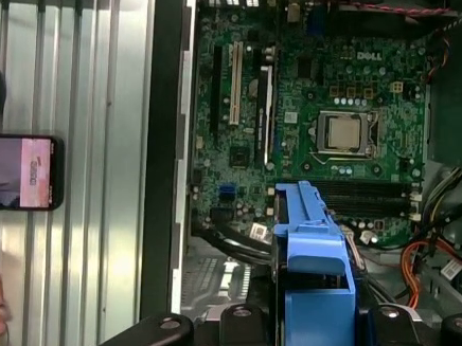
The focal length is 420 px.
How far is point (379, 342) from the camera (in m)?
0.096
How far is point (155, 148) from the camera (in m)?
0.284
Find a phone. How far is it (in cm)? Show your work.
Location: (13, 173)
Edges: (2, 208), (4, 134)
Apparent span = sqrt((4 - 2)^2 + (208 - 134)^2) = 74 px
Real span: about 7.8 cm
Distance = focal length * real span / apparent span = 420 * 7.8 / 74 = 44.3 cm
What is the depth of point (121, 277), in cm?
45.4
